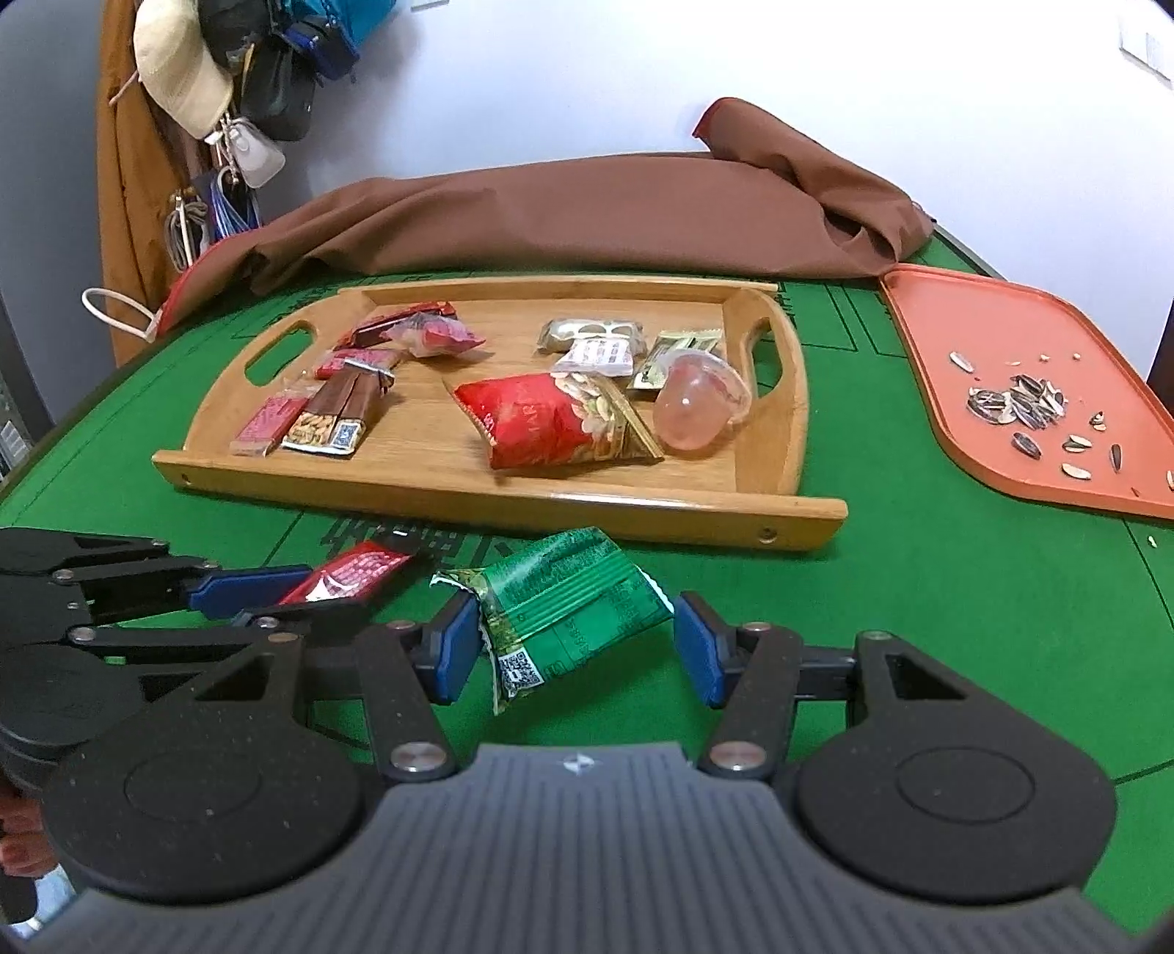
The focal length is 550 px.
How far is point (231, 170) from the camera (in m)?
0.648
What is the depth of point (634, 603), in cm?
14.0
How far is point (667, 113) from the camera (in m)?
0.814
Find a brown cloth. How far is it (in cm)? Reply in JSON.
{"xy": [588, 213], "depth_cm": 49.4}
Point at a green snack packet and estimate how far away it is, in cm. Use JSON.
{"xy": [566, 610], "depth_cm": 13.6}
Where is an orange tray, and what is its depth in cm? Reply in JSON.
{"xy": [954, 353], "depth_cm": 32.9}
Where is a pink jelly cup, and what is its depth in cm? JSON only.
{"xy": [698, 404], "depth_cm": 24.3}
